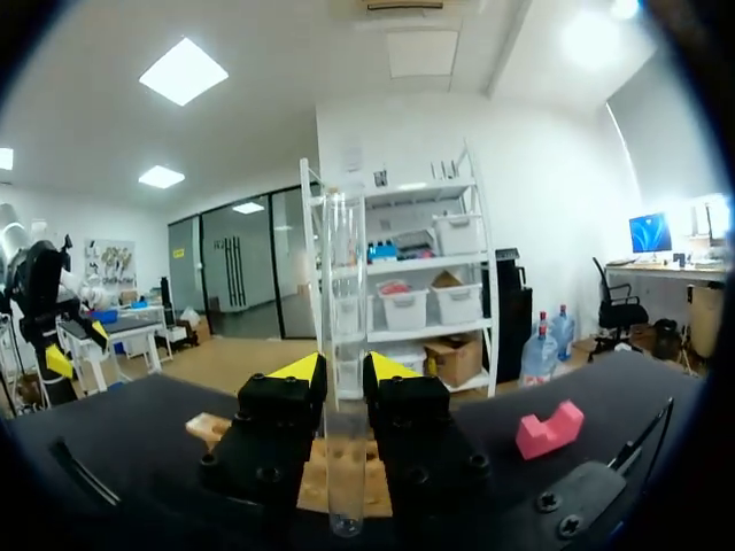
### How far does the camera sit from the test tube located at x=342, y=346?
~8.6 centimetres

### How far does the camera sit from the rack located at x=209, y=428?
~17.9 centimetres

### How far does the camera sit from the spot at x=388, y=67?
~146.1 centimetres

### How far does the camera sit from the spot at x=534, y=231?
~167.7 centimetres

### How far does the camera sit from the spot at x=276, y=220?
~352.0 centimetres

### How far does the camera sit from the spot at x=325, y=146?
~202.1 centimetres

